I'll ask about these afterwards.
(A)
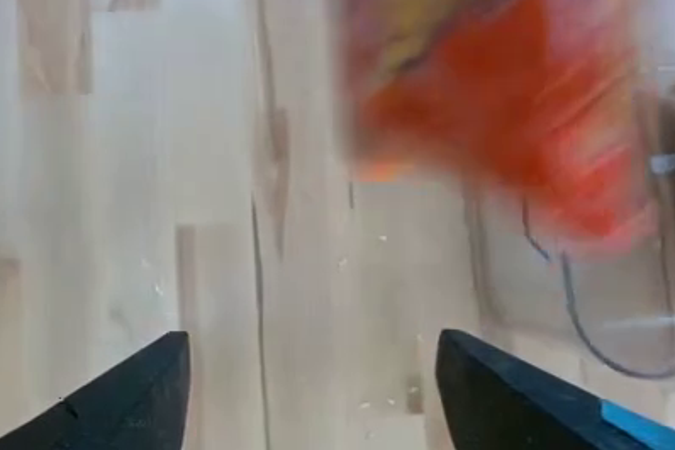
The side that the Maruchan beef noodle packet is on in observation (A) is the right.
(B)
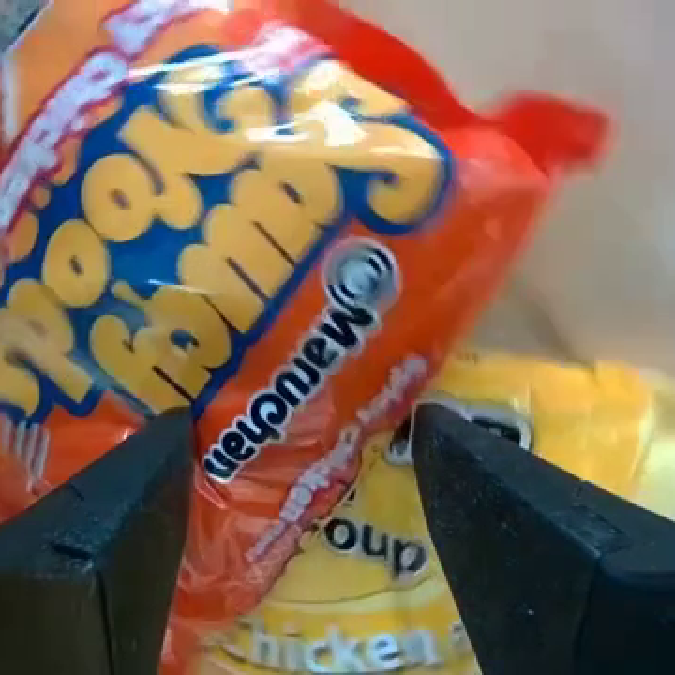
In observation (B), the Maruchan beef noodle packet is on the left.
